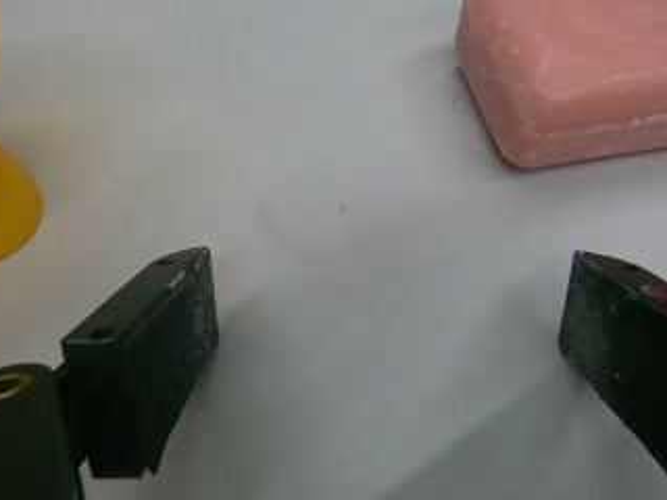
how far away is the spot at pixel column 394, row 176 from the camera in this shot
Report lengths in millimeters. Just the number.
124

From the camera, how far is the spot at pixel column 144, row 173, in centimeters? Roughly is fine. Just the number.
12

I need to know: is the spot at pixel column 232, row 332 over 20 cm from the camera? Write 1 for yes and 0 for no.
0

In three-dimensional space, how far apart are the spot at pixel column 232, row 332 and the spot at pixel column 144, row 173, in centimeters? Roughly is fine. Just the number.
5

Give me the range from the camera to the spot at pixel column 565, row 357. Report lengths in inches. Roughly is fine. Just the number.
4

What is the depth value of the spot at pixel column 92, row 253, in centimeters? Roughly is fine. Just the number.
11

